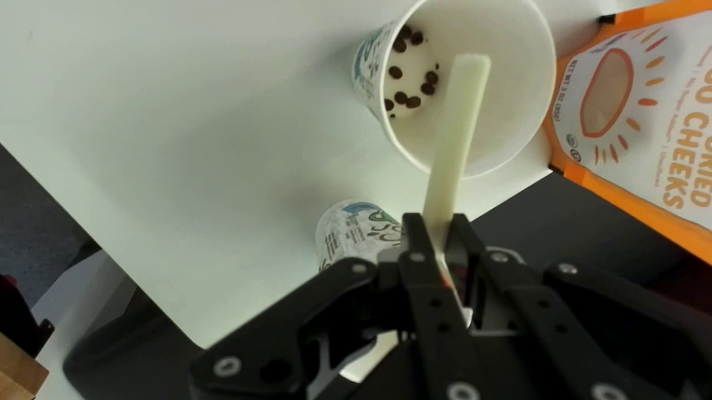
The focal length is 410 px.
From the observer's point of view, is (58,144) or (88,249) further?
(88,249)

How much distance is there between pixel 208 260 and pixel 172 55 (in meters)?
0.144

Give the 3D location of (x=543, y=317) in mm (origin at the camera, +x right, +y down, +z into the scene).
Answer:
(42, 26, 93)

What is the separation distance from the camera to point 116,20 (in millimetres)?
238

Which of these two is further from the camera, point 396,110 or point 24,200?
point 24,200

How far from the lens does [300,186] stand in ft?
0.991

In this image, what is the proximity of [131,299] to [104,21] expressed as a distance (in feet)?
2.543

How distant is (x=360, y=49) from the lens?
0.265 metres

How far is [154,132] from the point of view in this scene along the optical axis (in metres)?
0.265

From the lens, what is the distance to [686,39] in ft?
0.743

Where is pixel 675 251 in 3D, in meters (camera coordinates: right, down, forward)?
(0.602, 0.096, 0.778)

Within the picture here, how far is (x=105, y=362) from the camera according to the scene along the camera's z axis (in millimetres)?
624

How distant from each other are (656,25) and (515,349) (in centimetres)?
26.6

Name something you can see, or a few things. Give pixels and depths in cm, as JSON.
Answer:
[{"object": "cream-white spoon", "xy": [459, 121], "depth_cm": 14.4}]

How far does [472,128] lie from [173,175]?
0.697ft

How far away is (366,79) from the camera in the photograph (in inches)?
8.64

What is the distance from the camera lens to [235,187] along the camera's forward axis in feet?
0.952

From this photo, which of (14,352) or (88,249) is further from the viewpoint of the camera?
(88,249)
